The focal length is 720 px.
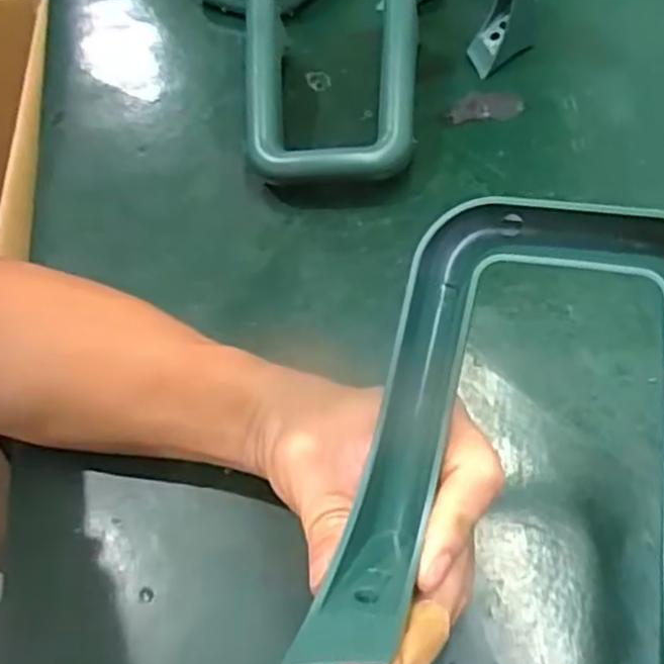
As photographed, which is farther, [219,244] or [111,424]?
[219,244]

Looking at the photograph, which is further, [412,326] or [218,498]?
[218,498]

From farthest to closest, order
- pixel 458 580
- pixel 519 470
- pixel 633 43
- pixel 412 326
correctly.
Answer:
pixel 633 43 → pixel 519 470 → pixel 412 326 → pixel 458 580

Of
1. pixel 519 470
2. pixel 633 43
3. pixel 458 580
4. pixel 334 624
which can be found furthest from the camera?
pixel 633 43

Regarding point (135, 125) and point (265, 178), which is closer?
point (265, 178)

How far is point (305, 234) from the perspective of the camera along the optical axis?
1.466 ft

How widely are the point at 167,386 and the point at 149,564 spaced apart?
8.3 cm

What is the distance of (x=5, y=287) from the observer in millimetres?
367

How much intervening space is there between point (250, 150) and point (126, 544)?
23.4 centimetres

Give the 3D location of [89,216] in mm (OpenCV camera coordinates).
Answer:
(-159, -78, 486)

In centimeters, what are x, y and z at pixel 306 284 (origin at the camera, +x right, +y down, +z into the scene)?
(-1.4, -3.0, 42.6)

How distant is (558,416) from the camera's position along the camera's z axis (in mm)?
361

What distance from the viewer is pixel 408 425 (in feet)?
0.880

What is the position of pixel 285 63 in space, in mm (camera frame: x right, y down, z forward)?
(-36, -207, 536)

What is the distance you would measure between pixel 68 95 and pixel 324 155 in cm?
23.8

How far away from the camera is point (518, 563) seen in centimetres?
33.1

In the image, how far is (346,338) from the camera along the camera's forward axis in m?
0.412

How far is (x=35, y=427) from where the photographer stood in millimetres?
366

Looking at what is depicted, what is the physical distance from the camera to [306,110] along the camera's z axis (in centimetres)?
52.8

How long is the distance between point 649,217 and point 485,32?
0.324 meters

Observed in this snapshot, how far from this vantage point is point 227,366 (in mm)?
342

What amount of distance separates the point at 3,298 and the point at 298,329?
0.150 meters

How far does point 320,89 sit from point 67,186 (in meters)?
0.193
